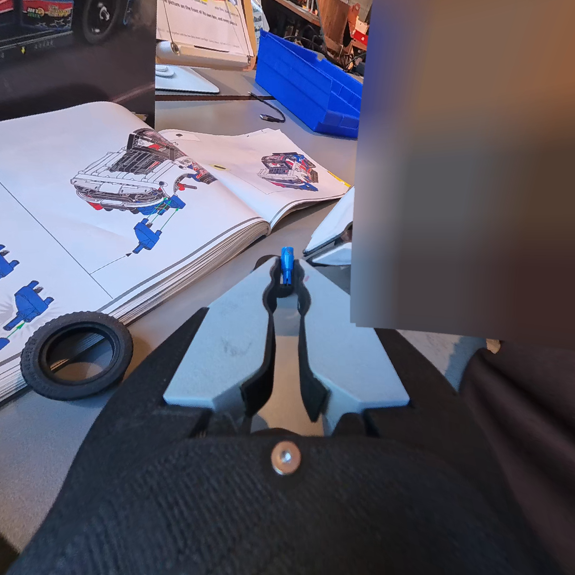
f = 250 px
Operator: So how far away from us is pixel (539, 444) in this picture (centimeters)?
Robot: Pixel (539, 444) sits about 18.9 cm away.
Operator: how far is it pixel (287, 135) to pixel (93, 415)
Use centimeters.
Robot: Roughly 54.5 cm.
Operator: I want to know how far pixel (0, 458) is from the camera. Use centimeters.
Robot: The depth is 11.2 cm.
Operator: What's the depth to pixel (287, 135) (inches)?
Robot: 19.9 in, roughly.
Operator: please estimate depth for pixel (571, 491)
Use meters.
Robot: Looks like 0.159 m.
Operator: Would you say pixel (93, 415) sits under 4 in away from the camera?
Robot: No.
